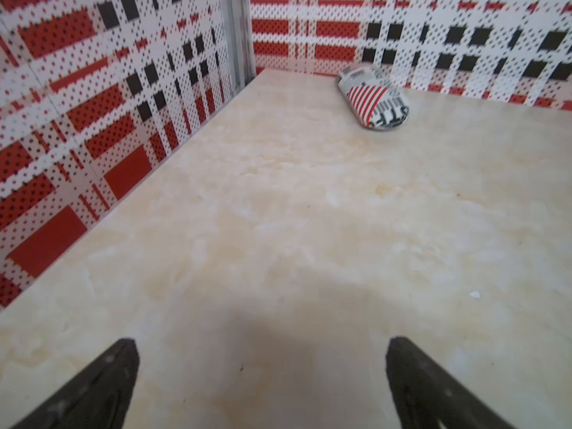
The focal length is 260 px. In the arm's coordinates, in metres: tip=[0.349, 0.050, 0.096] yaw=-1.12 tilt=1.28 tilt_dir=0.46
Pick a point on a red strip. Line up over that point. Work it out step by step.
Red strip: at (98, 65)
Going straight down, the gripper lands at: (266, 407)
Error right in the image: about -0.171 m
Error up in the image: about 0.263 m
Image right, in the arm's axes = (cos(yaw), sin(yaw)) = (cos(-1.12), sin(-1.12)) = (0.436, -0.900)
Image up, in the arm's axes = (-sin(yaw), cos(yaw)) = (0.900, 0.436)
Move = error right * image right + error up * image up = -0.171 * (0.436, -0.900) + 0.263 * (0.900, 0.436) = (0.162, 0.269) m
New position = tip + move = (0.349, 0.050) + (0.162, 0.269) = (0.511, 0.319) m
Distance to move = sqrt(0.162^2 + 0.269^2) = 0.314 m
Lined up before the move (within 0.02 m)? 0.314 >= 0.02, so no
